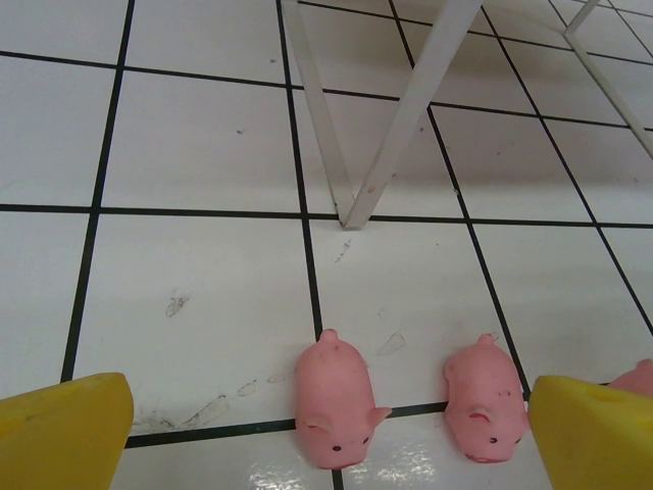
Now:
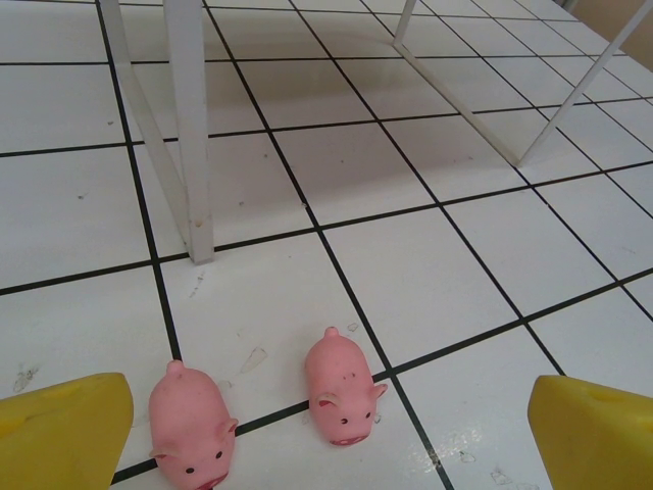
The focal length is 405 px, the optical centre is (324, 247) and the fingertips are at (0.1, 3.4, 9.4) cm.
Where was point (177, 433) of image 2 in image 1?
[331, 408]
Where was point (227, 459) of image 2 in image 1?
[367, 446]
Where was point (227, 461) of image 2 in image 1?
[366, 447]
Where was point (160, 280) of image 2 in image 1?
[308, 237]
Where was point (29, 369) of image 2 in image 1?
[180, 296]
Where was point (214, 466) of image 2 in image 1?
[359, 450]
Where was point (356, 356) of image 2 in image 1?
[511, 374]
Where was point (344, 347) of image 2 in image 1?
[500, 360]
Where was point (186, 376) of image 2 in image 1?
[342, 349]
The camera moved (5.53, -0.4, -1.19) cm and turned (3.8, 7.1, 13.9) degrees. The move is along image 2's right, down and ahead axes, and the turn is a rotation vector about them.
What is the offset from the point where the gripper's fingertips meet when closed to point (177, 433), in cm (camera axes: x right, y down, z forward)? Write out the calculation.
In image 1: (331, 408)
Lens distortion: small
Corrected for the turn = (331, 408) rotated by (-3.8, -7.1, -13.9) degrees = (324, 439)
Shift in x = 324 - 177 = 147 px
Pixels from centre = 324 - 324 = 0 px
Depth = (focal length * move right - pixels from centre * move ahead) / shift = (405 * 5.53 - 0 * (-1.19)) / 147 = (2239.65 - 0) / 147 = 2239.65 / 147 = 15.2 cm
Right of the camera = (x - centre x) * depth / focal length = (177 - 324) * 15.2 / 405 = -5.5 cm
Down from the camera = (y - centre y) * depth / focal length = (433 - 247) * 15.2 / 405 = 7.0 cm
Offset = (right, down, depth) - fingertips = (-5.5, 7.0, 15.2) - (0.1, 3.4, 9.4) = (-5.6, 3.6, 5.8) cm
Between the fingers? no
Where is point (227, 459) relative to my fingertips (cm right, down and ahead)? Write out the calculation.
In image 1: (367, 446)
Lens distortion: small
Corrected for the turn = (367, 446) rotated by (-3.8, -7.1, -13.9) degrees = (369, 467)
Shift in x = 369 - 227 = 142 px
Pixels from centre = 369 - 324 = 45 px
Depth = (focal length * move right - pixels from centre * move ahead) / shift = (405 * 5.53 - 45 * (-1.19)) / 142 = (2239.65 - (-53.55)) / 142 = 2293.2 / 142 = 16.1 cm
Right of the camera = (x - centre x) * depth / focal length = (227 - 324) * 16.1 / 405 = -3.9 cm
Down from the camera = (y - centre y) * depth / focal length = (459 - 247) * 16.1 / 405 = 8.4 cm
Offset = (right, down, depth) - fingertips = (-3.9, 8.4, 16.1) - (0.1, 3.4, 9.4) = (-4.0, 5.0, 6.7) cm
Between the fingers? no
